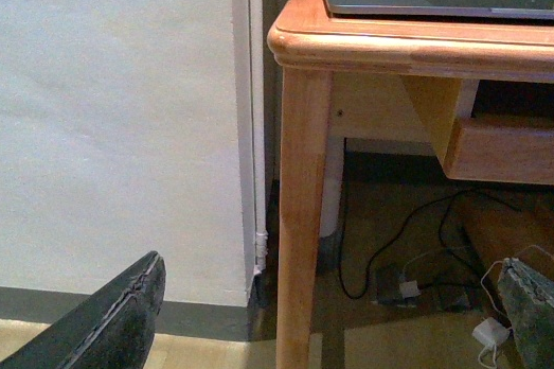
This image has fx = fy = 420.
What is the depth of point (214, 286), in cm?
86.3
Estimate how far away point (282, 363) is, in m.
0.522
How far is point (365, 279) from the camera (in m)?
1.089
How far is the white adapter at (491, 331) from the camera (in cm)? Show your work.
Actual span ~ 6.0 cm
Opposite edges: (482, 343), (500, 323)
Span in the image = sqrt((500 - 482)**2 + (343 - 323)**2) = 27 px
Distance from the camera = focal length * actual span / span in the image = 420 * 6.0 / 27 = 93.3 cm
